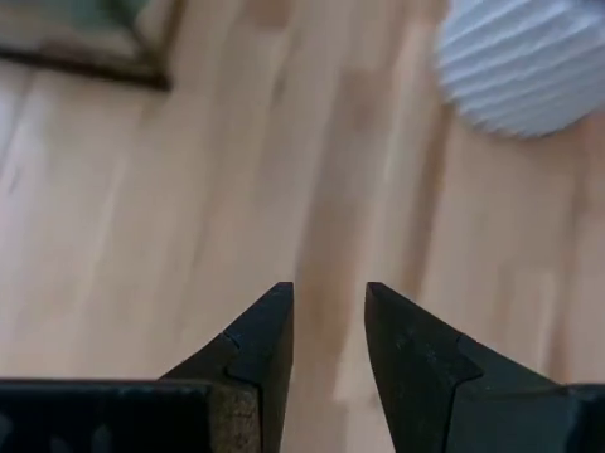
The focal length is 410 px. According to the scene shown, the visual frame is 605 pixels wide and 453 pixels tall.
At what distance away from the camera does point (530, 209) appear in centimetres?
28.5

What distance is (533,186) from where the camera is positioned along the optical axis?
0.942 feet

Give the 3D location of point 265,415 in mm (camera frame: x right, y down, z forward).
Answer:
(-6, 29, 61)

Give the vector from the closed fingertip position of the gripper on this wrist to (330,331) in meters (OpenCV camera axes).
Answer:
(0.010, 0.050, 0.163)

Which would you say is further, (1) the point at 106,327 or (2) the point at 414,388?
(1) the point at 106,327

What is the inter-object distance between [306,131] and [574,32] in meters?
0.16

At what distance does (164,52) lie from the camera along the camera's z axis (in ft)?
1.00

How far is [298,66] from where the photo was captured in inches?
11.90

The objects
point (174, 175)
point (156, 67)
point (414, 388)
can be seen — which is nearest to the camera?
point (414, 388)

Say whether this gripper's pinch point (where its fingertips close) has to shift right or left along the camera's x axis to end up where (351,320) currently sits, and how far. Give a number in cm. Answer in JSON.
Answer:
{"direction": "right", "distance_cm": 2.4}

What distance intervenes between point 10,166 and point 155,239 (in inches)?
4.79

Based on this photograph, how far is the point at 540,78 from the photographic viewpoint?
0.716ft

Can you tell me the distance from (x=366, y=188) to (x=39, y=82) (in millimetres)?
255

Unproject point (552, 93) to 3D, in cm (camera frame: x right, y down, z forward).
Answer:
(13.8, -7.4, 22.6)

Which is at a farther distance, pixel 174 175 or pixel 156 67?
pixel 174 175

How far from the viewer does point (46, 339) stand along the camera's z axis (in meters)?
0.27

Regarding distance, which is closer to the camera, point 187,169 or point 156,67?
point 156,67

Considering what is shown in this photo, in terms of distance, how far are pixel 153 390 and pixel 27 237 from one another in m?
0.31

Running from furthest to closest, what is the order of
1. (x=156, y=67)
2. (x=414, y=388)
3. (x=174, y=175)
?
(x=174, y=175)
(x=156, y=67)
(x=414, y=388)

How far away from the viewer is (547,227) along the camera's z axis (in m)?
0.28

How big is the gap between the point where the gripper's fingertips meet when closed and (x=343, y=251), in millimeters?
172

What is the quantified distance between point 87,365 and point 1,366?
0.193 ft

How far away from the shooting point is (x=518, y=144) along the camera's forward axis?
29.2cm

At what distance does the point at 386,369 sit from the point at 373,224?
200 mm

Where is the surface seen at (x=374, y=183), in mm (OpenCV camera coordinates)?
(51, -31, 288)

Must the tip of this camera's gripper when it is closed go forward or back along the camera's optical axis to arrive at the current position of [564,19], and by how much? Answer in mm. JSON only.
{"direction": "forward", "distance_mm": 71}

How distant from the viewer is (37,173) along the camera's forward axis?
0.29 meters
